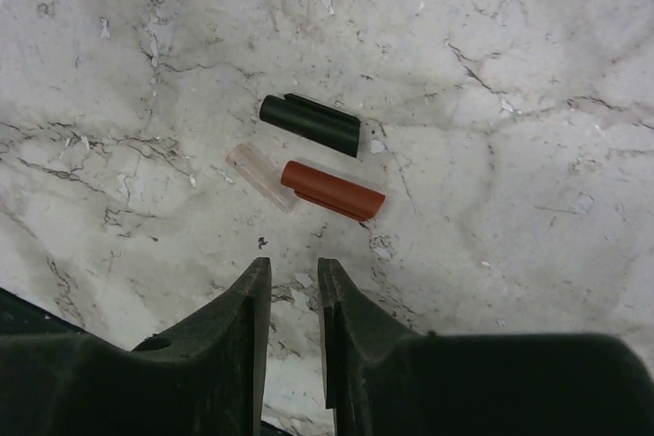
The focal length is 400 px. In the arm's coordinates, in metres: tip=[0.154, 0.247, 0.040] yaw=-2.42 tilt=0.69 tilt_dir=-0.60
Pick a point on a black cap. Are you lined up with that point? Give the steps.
Black cap: pixel (312, 120)
Spot straight below the gripper: (311, 243)
Offset right in the image ≈ 0.003 m
Offset up in the image ≈ 0.053 m
Image right, in the arm's axes = (cos(yaw), sin(yaw)) = (cos(-2.42), sin(-2.42)) = (-0.751, -0.661)
Image up, in the arm's axes = (-sin(yaw), cos(yaw)) = (0.661, -0.751)
Move = offset right · image right + offset up · image up = 0.003 · (-0.751, -0.661) + 0.053 · (0.661, -0.751) = (0.033, -0.042) m
New position = tip + move = (0.154, 0.247) + (0.033, -0.042) = (0.187, 0.205) m
Distance to move = √(0.033² + (-0.042)²) = 0.053 m
Lined up (within 0.02 m)? 0.053 ≥ 0.02, so no
